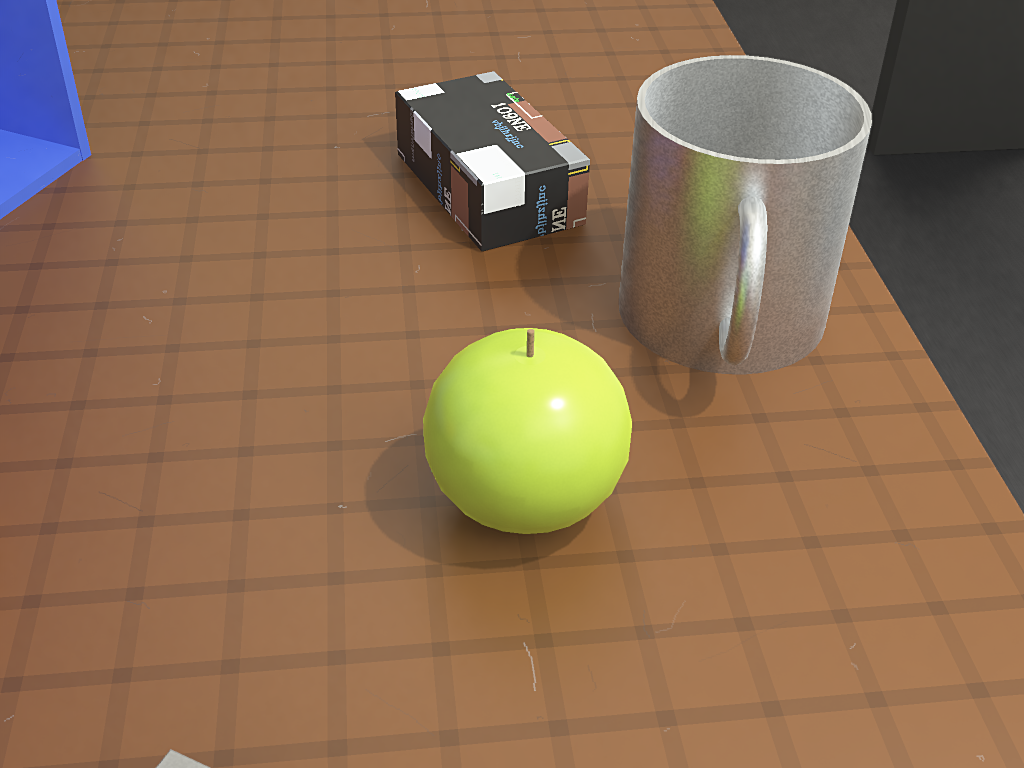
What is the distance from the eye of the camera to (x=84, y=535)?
436 millimetres

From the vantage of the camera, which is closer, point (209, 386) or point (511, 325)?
point (209, 386)

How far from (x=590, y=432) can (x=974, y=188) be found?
205.8 cm

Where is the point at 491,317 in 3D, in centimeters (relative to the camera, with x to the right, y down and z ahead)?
(-0.9, -2.9, 54.0)

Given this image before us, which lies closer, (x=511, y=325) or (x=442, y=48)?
(x=511, y=325)

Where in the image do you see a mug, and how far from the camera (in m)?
(731, 197), 0.460 m

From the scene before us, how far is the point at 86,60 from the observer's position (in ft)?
2.390

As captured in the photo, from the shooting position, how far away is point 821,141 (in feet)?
1.703

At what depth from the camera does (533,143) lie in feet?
1.918

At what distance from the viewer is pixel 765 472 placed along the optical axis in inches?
18.39

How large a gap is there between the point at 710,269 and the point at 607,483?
113mm

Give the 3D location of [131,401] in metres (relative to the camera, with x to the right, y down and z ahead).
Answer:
(-0.153, 0.007, 0.492)

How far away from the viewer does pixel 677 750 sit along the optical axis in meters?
0.372

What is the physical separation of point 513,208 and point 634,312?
3.43 inches

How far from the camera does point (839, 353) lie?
524 mm

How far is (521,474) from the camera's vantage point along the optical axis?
39.8cm

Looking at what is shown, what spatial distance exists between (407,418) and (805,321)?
0.168 m
